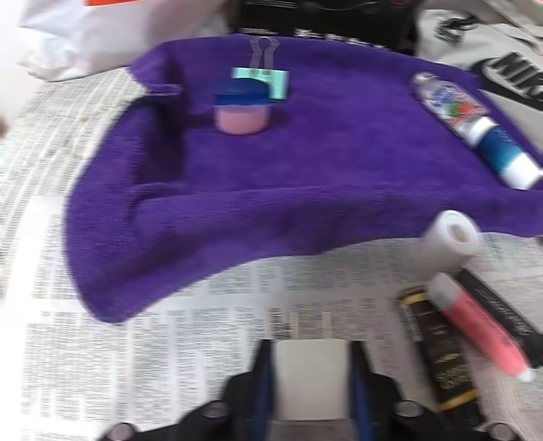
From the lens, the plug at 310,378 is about 9 centimeters away.
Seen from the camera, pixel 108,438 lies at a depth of 6 centimeters.
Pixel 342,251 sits 16 centimeters from the camera.
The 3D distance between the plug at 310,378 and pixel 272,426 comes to 4 centimeters.
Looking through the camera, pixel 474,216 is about 17 centimeters away.
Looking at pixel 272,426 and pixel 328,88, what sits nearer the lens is pixel 272,426.
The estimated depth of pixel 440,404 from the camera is 11 centimeters.
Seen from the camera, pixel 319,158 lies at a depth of 20 centimeters.
